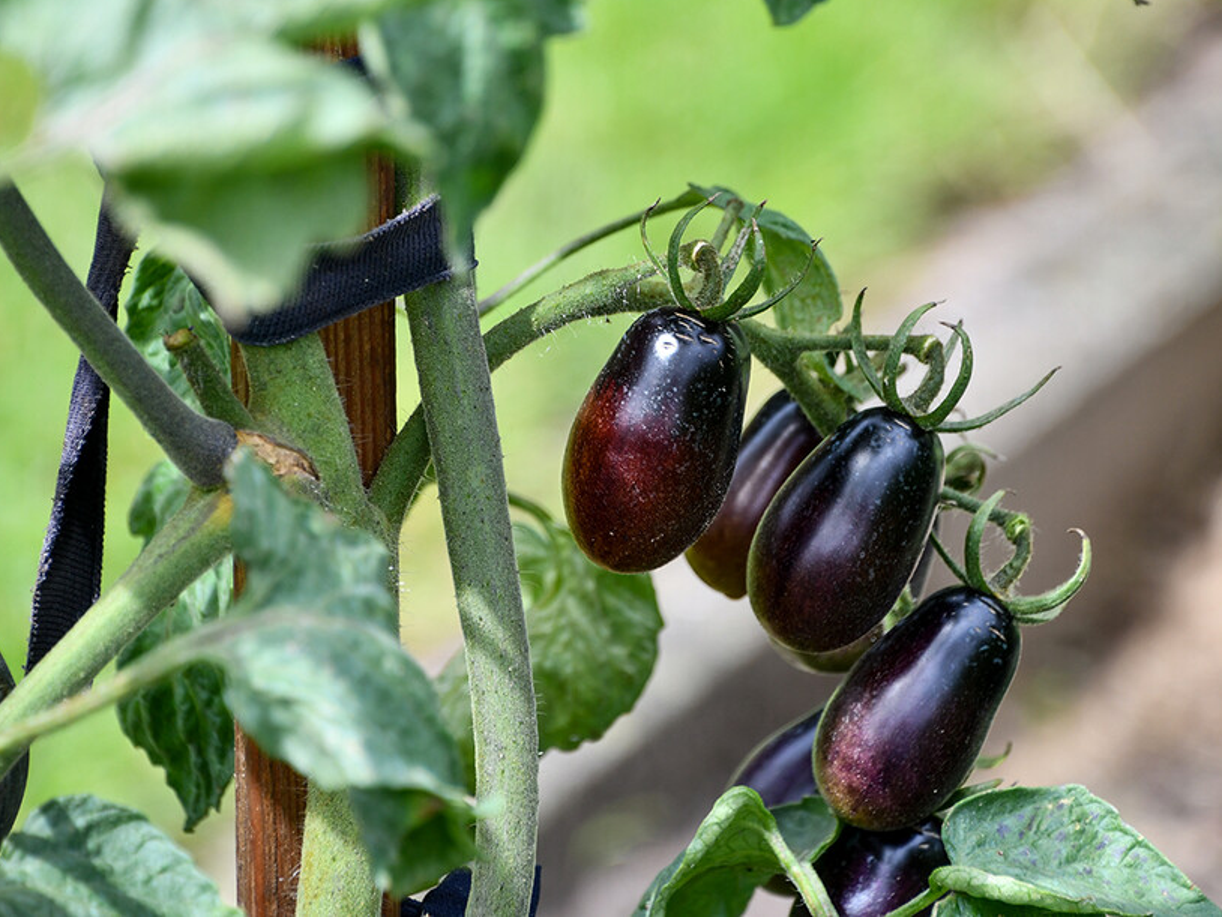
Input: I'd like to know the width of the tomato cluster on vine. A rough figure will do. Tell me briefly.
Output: Close to 8 centimetres.
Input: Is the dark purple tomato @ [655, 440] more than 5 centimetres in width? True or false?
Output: False.
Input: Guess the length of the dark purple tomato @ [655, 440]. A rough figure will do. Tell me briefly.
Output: Around 4 centimetres long.
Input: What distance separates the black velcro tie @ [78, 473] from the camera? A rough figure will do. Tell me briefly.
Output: Roughly 38 centimetres.
